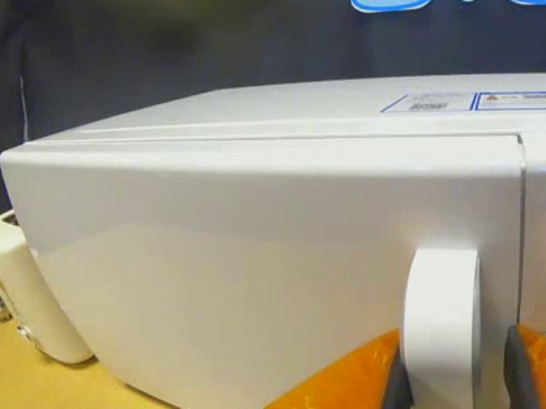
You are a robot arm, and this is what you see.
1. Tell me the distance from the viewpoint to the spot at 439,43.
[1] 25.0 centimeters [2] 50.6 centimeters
2
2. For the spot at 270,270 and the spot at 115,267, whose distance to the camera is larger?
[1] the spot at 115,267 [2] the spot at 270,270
1
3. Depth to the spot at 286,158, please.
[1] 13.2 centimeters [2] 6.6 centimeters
1
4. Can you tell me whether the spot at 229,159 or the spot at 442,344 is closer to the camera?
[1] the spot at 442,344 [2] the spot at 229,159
1
